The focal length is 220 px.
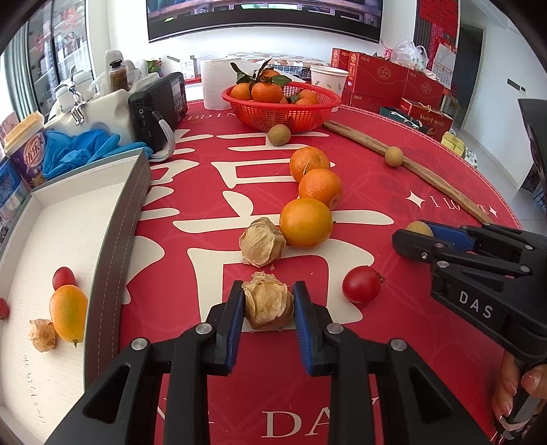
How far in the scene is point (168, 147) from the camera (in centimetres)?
25.4

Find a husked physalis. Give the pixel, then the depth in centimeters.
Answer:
(267, 303), 10.0 centimeters

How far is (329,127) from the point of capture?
290mm

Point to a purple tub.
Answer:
(26,148)

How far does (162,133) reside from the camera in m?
0.240

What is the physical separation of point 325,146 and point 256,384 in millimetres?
259

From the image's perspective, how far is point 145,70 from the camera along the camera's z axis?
229mm

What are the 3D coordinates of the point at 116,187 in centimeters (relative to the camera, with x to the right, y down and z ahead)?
(-17.0, -4.0, 18.8)

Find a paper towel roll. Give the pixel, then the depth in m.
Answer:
[217, 81], 0.313 m

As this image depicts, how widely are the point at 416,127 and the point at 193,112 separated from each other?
1.157m

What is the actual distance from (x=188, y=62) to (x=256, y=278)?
1.769m

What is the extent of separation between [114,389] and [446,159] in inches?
19.03

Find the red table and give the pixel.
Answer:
[395, 191]

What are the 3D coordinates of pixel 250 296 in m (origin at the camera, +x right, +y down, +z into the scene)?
(-0.012, 0.037, 0.103)

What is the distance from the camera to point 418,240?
0.124 m

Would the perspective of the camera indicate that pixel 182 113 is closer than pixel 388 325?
No

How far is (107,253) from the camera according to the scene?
0.106 metres

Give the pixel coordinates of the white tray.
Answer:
(108, 218)

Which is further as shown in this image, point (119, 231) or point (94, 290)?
point (119, 231)

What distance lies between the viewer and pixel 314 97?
29.8 centimetres

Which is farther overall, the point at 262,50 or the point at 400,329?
the point at 262,50

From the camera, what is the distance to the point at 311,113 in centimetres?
24.1
